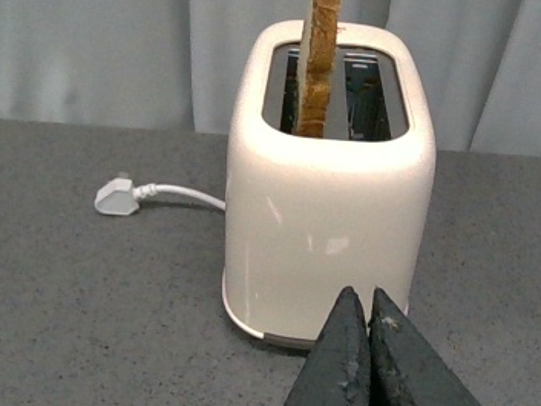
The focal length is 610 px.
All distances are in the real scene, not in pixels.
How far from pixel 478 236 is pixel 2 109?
0.543m

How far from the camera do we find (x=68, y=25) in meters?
0.647

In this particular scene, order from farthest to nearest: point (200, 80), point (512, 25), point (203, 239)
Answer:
point (200, 80) → point (512, 25) → point (203, 239)

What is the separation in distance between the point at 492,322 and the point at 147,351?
26.2 cm

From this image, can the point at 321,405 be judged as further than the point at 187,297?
No

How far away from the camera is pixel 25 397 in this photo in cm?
40.3

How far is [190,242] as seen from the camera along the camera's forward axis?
1.759 feet

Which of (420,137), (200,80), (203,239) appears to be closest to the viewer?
(420,137)

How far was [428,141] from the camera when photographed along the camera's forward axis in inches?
14.46

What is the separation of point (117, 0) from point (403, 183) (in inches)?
15.88

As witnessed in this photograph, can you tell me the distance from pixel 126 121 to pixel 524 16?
0.438 metres

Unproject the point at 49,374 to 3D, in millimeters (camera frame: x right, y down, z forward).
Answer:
(-149, 116, 419)

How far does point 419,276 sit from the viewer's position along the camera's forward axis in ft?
1.675

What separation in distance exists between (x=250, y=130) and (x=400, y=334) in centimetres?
29.0

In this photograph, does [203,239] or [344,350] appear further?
[203,239]

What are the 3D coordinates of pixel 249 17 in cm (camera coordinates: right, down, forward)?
(-2.1, -18.7, 61.6)

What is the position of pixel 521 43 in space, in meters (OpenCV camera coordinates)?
(0.248, -0.157, 0.589)

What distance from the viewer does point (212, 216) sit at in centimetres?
56.5

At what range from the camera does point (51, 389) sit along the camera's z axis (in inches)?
16.11

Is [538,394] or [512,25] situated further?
[512,25]

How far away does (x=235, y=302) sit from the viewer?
0.428 m

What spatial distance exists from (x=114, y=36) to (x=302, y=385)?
0.627m

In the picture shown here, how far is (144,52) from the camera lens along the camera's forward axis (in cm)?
65.5
